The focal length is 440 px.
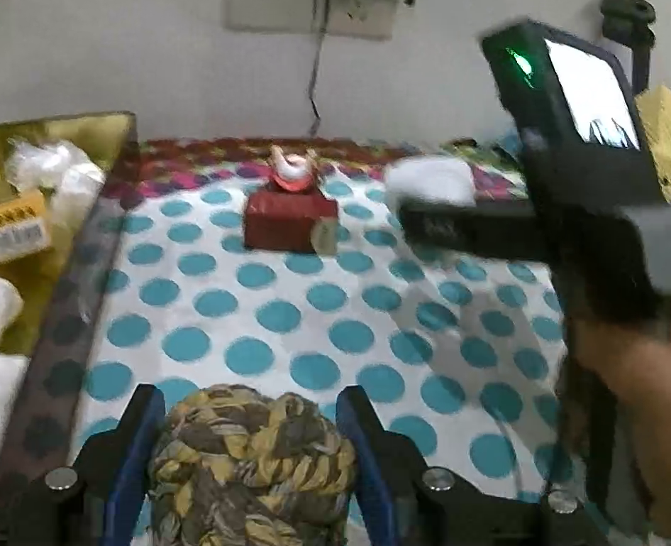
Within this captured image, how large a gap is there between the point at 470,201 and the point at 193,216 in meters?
0.20

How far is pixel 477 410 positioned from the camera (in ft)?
0.68

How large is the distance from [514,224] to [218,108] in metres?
0.36

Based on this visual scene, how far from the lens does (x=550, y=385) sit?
0.23m

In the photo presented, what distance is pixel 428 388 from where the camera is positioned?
215 millimetres

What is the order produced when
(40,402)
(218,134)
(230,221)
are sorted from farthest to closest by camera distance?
1. (218,134)
2. (230,221)
3. (40,402)

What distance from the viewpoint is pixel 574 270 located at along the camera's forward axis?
0.462 feet

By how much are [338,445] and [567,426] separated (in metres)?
0.15

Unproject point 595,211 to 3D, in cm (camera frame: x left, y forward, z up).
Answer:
(-8.9, 12.8, 2.0)

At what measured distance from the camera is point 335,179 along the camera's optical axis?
1.252 ft

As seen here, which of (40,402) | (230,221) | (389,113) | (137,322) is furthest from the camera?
(389,113)

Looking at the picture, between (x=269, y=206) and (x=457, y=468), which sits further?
(x=269, y=206)

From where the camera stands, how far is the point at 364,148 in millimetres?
451

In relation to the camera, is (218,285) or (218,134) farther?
(218,134)

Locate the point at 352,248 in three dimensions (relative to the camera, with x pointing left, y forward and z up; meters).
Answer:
(-0.012, 0.302, 0.017)

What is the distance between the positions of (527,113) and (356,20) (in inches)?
12.31

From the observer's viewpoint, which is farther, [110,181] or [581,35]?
[581,35]

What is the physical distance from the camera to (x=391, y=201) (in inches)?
11.13

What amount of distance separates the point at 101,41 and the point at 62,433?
0.37 metres

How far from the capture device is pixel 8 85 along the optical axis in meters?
0.33

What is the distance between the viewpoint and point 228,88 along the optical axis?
0.41m

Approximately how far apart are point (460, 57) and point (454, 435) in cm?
42.2

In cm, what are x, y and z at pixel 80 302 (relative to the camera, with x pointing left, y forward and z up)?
(12.0, 18.0, -1.4)
